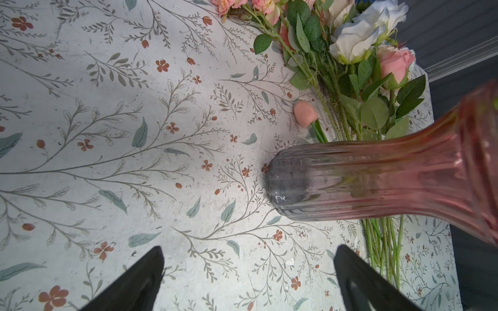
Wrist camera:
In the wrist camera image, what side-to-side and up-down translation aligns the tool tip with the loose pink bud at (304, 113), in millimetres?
Just 95 mm right and 18 mm up.

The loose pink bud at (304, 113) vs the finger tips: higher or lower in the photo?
In the photo, the loose pink bud at (304, 113) appears higher than the finger tips.

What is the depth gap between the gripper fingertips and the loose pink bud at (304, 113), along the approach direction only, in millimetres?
That'd be 226 mm.

